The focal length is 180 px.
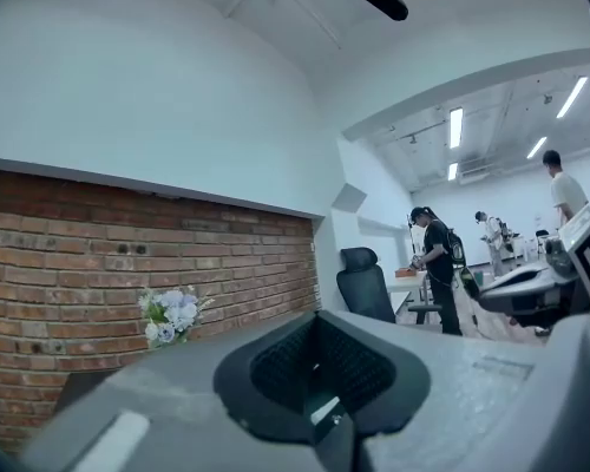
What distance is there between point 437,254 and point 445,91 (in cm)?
139.6

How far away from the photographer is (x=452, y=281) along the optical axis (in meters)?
1.33

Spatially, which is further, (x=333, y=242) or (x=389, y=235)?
(x=389, y=235)

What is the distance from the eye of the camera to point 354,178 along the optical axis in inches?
49.27

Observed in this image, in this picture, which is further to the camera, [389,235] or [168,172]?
[389,235]

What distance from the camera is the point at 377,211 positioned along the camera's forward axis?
7.087ft

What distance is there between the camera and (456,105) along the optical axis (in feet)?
5.65

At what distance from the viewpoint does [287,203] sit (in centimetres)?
99.4

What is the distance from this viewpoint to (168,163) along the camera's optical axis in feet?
1.84

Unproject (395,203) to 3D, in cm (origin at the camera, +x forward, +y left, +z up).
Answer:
(309.8, -195.7, 61.0)

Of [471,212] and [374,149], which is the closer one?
[374,149]

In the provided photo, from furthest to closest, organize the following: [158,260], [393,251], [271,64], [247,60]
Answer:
[393,251], [271,64], [247,60], [158,260]

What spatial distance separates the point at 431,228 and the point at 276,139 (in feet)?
5.37

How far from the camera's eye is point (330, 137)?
1.21 m

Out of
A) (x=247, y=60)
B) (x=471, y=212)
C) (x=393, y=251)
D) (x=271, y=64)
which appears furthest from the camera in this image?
(x=471, y=212)

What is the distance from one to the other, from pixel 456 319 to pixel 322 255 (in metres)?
1.51

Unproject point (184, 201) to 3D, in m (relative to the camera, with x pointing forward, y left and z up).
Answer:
(0.718, 0.491, 0.146)

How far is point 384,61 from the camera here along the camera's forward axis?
94.6cm

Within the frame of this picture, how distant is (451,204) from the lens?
12.807 ft

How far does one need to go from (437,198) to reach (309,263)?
16.713ft

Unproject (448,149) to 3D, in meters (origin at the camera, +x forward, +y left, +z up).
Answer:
(2.835, -3.397, 1.870)

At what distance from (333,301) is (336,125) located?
1.37m

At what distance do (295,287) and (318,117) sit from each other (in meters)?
1.45
